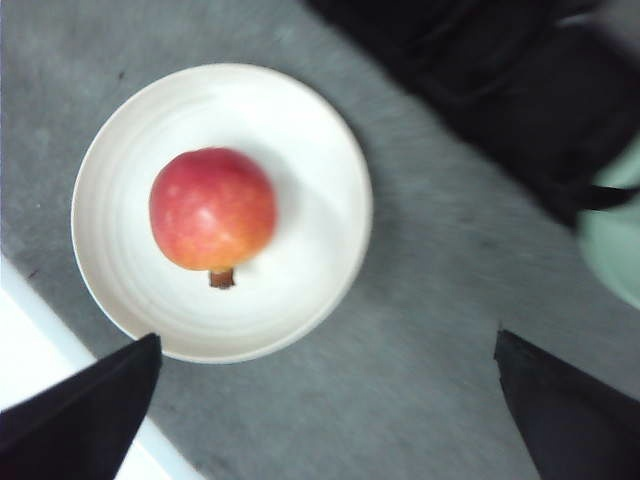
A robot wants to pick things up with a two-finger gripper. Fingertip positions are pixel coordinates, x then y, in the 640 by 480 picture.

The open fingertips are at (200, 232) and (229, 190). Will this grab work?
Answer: No

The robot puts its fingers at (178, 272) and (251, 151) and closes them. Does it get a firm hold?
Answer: Yes

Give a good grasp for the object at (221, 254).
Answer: [[184, 275], [249, 149]]

